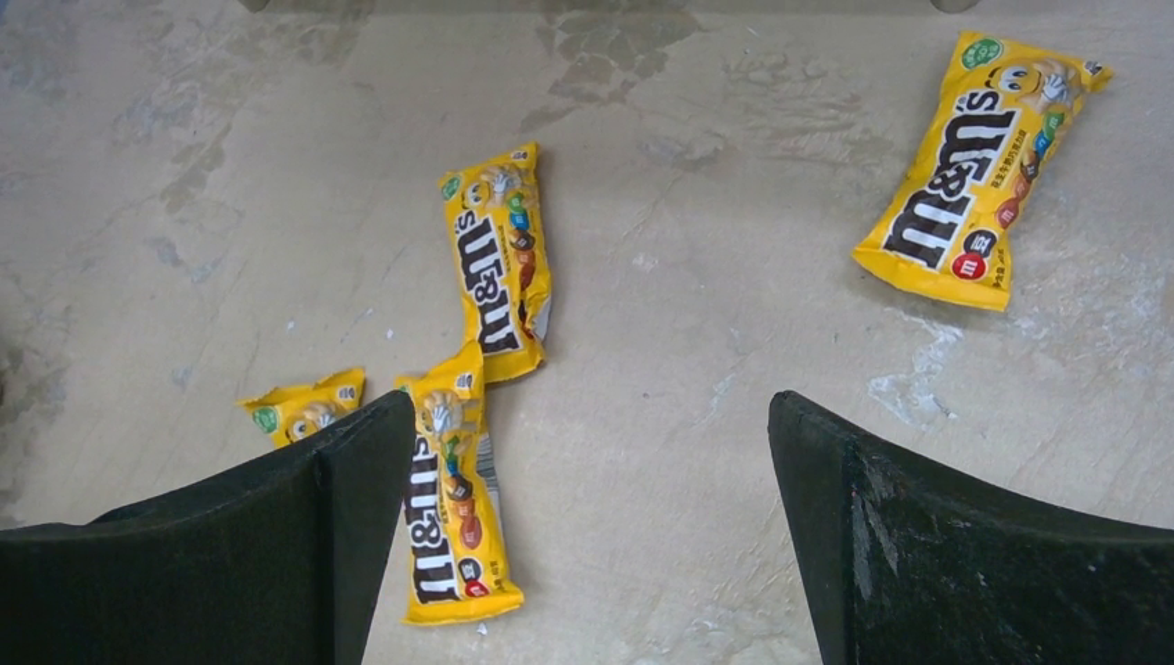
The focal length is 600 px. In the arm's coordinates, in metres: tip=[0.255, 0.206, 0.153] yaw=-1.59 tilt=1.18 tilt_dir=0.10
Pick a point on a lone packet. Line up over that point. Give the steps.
Lone packet: pixel (969, 175)
Going straight down, the gripper lands at: (682, 453)
Error right in the picture ≈ 0.132 m
Error up in the picture ≈ 0.110 m
Picture right, in the arm's axes = (cos(yaw), sin(yaw)) = (cos(-1.59), sin(-1.59)) = (-0.019, -1.000)
Picture up, in the arm's axes = (-sin(yaw), cos(yaw)) = (1.000, -0.019)
Move = error right * picture right + error up * picture up = 0.132 * (-0.019, -1.000) + 0.110 * (1.000, -0.019) = (0.107, -0.134) m
Goal = tip + move = (0.255, 0.206) + (0.107, -0.134) = (0.362, 0.072) m
Distance to move = sqrt(0.107^2 + (-0.134)^2) = 0.171 m
Lined up to begin with (within 0.02 m)? 0.171 >= 0.02, so no
